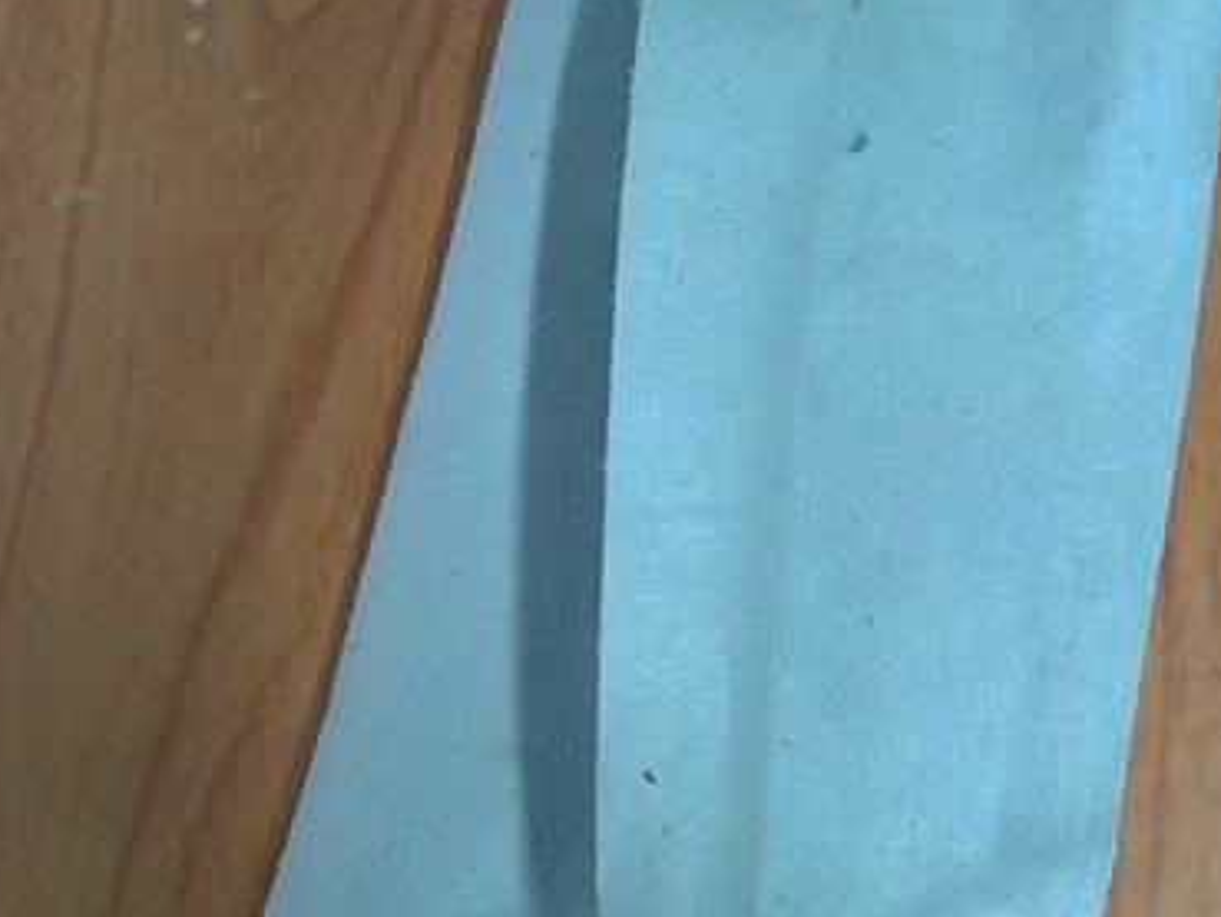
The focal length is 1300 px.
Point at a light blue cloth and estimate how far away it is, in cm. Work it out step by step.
Location: (742, 653)
Opposite edges: (412, 403), (1158, 535)
Apparent size = √((1158 − 412)² + (535 − 403)²) = 758 px
Physical size ≈ 7.1 cm
Depth = focal length × physical size / apparent size = 1300 × 7.1 / 758 = 12.2 cm
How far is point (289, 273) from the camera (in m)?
0.13
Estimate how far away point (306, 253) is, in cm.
13.0
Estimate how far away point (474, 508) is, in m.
0.12
